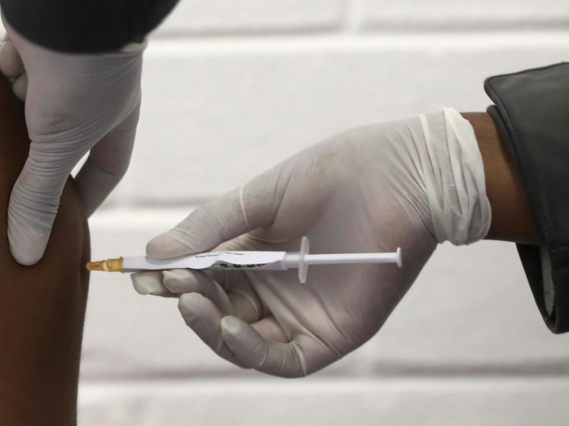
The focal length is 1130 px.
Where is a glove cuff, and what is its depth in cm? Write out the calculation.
Location: (453, 177)
Opposite edges: (441, 109), (466, 244)
Span in pixels = √((466 - 441)² + (244 - 109)²) = 137 px
True span ≈ 6.9 cm
Depth = focal length × true span / span in pixels = 1130 × 6.9 / 137 = 56.9 cm
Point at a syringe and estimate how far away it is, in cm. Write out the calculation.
Location: (245, 260)
Opposite edges: (86, 265), (399, 256)
Span in pixels = √((399 - 86)² + (265 - 256)²) = 313 px
True span ≈ 14.7 cm
Depth = focal length × true span / span in pixels = 1130 × 14.7 / 313 = 53.1 cm
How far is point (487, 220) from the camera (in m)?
0.566
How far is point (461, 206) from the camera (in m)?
0.563
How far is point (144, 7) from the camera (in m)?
0.415
